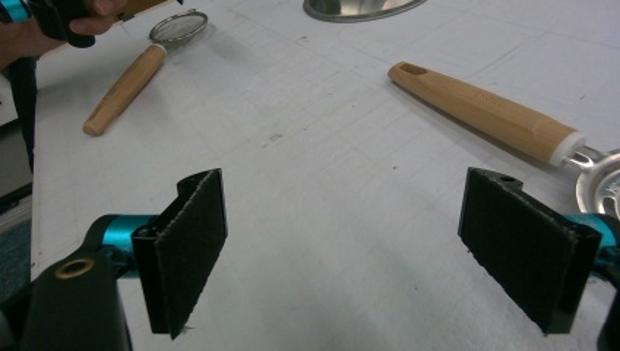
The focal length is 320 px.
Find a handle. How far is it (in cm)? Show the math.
Location: (525, 129)
Opposite edges: (476, 127), (492, 94)
Apparent size = √((492 − 476)² + (127 − 94)²) = 37 px
Physical size ≈ 1.9 cm
Distance = focal length × physical size ÷ apparent size = 320 × 1.9 ÷ 37 = 16.4 cm
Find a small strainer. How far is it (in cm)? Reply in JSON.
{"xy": [174, 31], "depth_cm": 38.9}
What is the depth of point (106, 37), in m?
0.443
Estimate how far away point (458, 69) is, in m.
0.227
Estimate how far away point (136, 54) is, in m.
0.374
